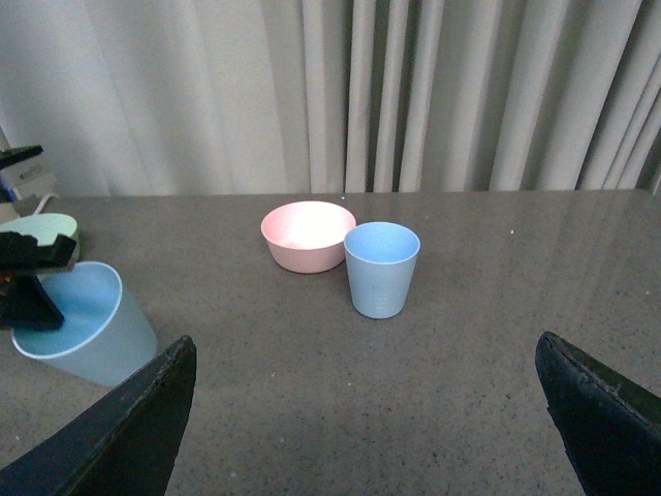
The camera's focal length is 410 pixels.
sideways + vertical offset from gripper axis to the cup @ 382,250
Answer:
right 4.9 centimetres, down 15.8 centimetres
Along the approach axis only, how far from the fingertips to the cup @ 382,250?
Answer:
approximately 32.4 centimetres
